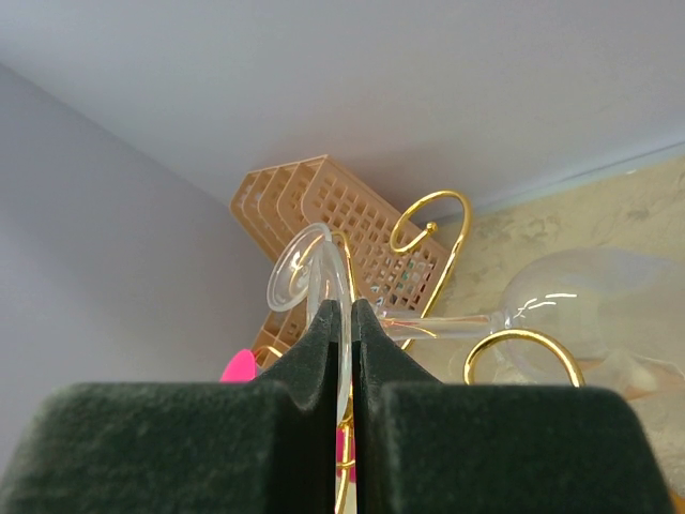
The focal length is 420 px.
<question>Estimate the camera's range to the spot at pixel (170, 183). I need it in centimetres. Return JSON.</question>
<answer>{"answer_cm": 88.4}</answer>
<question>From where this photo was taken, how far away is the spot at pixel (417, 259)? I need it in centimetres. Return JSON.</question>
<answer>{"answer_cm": 65.4}</answer>
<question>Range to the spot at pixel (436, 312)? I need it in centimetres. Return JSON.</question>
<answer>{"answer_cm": 65.5}</answer>
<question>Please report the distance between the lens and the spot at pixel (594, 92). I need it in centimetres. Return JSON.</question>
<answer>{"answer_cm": 48.4}</answer>
